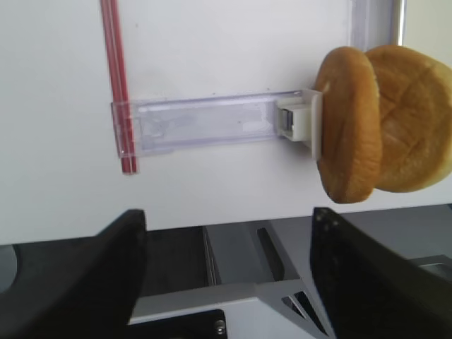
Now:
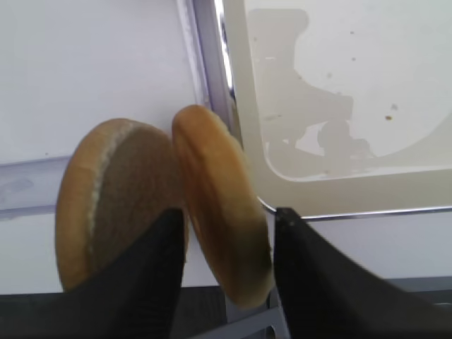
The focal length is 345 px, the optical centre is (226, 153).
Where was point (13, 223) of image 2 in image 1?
[168, 156]
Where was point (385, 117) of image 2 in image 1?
out of view
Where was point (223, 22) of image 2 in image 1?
out of view
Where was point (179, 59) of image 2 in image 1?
[341, 21]
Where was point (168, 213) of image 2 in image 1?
on the gripper
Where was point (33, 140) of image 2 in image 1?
[208, 80]
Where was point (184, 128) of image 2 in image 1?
[396, 53]
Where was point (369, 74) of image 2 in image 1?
out of view
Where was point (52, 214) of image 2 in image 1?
[207, 147]
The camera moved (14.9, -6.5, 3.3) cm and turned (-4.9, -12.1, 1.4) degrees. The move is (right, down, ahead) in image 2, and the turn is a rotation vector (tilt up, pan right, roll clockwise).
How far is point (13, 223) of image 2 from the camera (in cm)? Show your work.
Same point in image 1: (168, 156)
Lens distortion: small
With the camera's turn undone = (168, 156) rotated by (4.9, 12.1, -1.4) degrees = (241, 127)
Parallax in x = 241 − 13 = 228 px
Pixels from centre = 241 − 226 = 15 px
Depth = (focal length × move right − pixels from centre × move ahead) / parallax = (345 × 14.9 − 15 × 3.3) / 228 = (5140.5 − 49.5) / 228 = 5091 / 228 = 22.3 cm
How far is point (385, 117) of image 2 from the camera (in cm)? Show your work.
Same point in image 1: out of view, so can't triangulate
Depth by eye ≈ 17.5 cm
